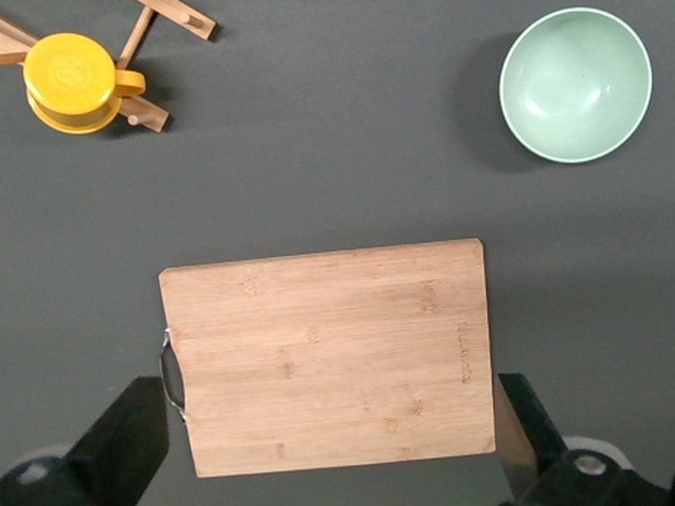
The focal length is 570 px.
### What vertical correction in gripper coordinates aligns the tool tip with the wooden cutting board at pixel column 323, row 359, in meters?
0.144 m down

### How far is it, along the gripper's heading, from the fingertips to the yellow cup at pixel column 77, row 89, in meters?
Around 0.296 m

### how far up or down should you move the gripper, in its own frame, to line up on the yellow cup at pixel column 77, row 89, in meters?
0.124 m up

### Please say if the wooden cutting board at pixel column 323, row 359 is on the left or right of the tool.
Left

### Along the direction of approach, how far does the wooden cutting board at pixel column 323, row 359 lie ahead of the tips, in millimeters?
Around 415 mm

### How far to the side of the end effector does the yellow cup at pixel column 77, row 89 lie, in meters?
0.222 m to the left

